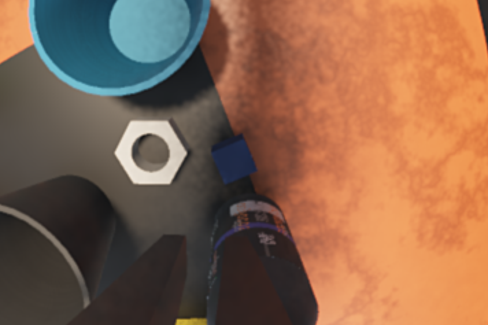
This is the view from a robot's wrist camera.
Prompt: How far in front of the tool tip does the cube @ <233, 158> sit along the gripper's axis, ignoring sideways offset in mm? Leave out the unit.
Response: 109

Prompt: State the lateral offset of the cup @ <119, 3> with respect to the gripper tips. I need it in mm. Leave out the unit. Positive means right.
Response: -66

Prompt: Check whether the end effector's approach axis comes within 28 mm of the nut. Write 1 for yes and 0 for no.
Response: 0

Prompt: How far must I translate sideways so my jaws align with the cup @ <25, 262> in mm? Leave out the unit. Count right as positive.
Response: -132

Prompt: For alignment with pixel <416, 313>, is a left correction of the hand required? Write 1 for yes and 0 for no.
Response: 0

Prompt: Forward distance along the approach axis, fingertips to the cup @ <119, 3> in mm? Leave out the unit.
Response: 126

